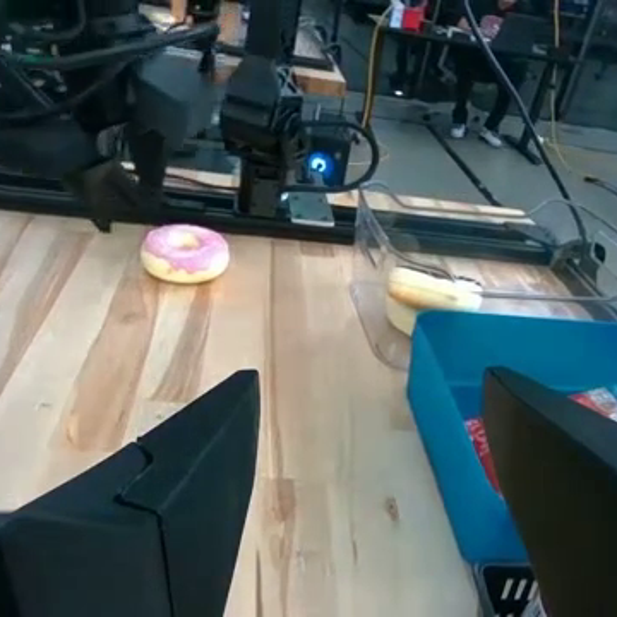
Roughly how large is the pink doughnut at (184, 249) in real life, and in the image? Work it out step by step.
Real size ≈ 8.1 cm
Edge pixels: (141, 253), (228, 253)
Apparent size = 228 - 141 = 87 px
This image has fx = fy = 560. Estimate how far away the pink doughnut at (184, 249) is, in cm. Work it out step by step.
Depth = focal length * real size / apparent size = 560 * 8.1 / 87 = 52.1 cm
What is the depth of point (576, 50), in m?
4.354
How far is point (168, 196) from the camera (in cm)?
64.3
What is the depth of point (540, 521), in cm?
8.5
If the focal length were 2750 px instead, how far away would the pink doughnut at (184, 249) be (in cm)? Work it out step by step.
Depth = focal length * real size / apparent size = 2750 * 8.1 / 87 = 256.0 cm
